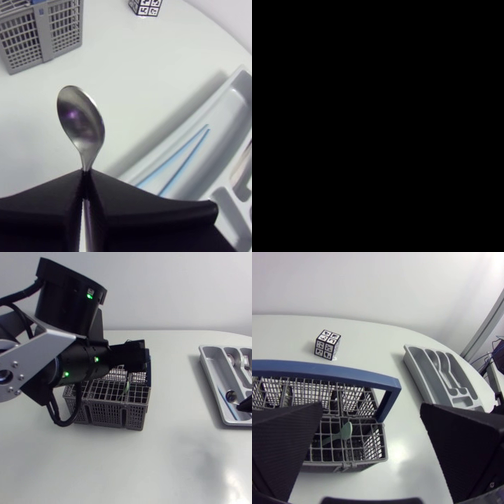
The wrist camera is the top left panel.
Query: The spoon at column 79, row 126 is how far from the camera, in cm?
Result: About 9.7 centimetres
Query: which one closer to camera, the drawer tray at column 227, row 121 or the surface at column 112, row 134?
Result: The surface at column 112, row 134
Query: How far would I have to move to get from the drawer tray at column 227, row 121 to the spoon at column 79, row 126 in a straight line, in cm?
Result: About 30.9 centimetres
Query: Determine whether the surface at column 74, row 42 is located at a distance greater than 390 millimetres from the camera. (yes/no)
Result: No
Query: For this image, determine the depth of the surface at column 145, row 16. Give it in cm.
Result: About 40.9 centimetres
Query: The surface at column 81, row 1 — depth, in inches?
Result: About 8.8 inches
